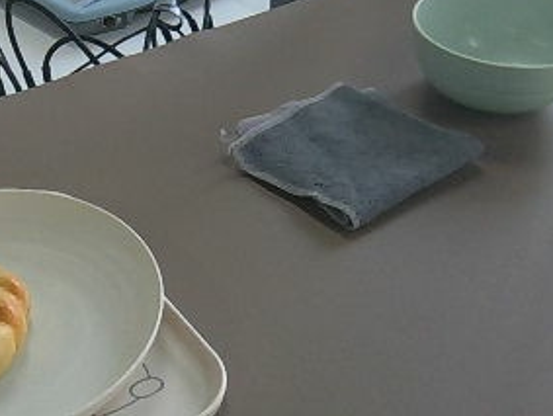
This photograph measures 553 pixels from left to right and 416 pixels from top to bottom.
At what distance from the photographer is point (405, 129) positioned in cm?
66.7

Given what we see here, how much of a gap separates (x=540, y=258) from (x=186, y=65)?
0.320 meters

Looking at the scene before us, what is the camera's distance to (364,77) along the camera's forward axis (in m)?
0.734

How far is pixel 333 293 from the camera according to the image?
0.533 m

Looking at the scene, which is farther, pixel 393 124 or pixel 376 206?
pixel 393 124

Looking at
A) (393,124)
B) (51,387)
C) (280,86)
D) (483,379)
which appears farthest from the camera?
(280,86)

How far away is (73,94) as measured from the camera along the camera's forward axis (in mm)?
696

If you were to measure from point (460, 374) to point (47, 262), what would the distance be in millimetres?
242

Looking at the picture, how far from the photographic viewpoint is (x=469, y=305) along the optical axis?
53.2cm

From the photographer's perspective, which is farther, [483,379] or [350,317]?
[350,317]

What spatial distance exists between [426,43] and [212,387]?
12.88 inches

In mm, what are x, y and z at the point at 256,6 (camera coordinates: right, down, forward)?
(-23, -223, 1044)

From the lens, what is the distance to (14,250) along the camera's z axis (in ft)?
1.761

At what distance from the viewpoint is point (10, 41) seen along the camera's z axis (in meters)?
0.969

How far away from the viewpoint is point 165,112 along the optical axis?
0.684m

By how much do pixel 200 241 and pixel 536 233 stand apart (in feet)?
0.683

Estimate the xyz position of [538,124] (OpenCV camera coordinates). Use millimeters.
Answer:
(186, -59, 689)

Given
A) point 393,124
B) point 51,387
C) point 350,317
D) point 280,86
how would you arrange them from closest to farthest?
1. point 51,387
2. point 350,317
3. point 393,124
4. point 280,86

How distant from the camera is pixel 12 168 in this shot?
617 millimetres

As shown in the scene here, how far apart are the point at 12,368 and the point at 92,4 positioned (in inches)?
23.59

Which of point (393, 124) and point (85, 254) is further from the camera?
point (393, 124)

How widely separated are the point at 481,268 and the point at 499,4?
283 millimetres

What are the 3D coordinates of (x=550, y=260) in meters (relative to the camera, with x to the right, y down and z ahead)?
(0.163, 0.033, 0.567)
